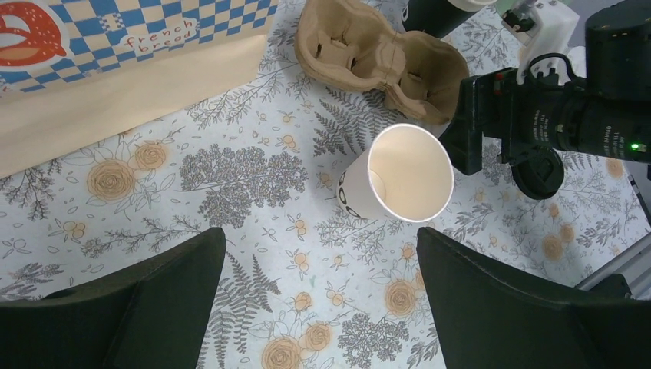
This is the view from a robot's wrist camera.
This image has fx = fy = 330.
[INFO] gap fingertips the paper cup at (396, 184) (cm): 22.3
[INFO] end effector lateral offset to the checkered bag at (75, 42) (cm; count right as positive): -14.5
[INFO] the checkered bag at (75, 42) distance along gripper axis (cm): 10.6
